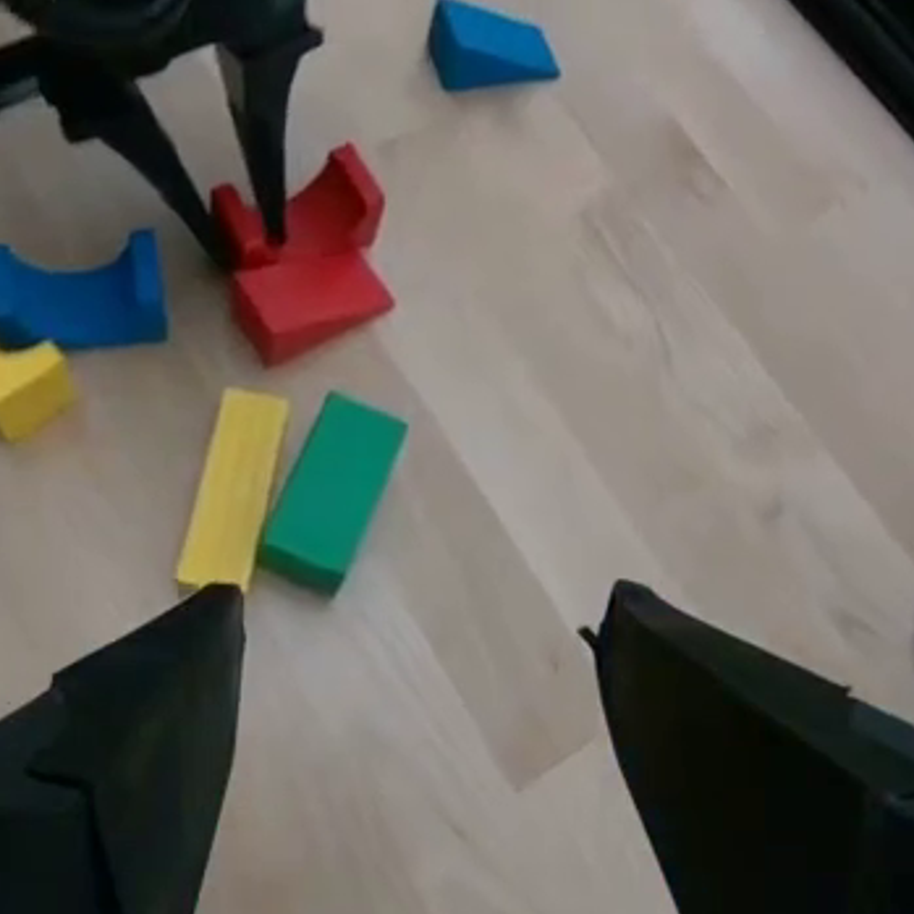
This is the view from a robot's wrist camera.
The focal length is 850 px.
[INFO] claw tip to the green block near 333,485 distance: 17.0 cm.
[INFO] hand lateral shift for the long yellow block near 229,483: Left: 5.3 cm.
[INFO] the long yellow block near 229,483 along-axis offset from fingertips: 17.3 cm.
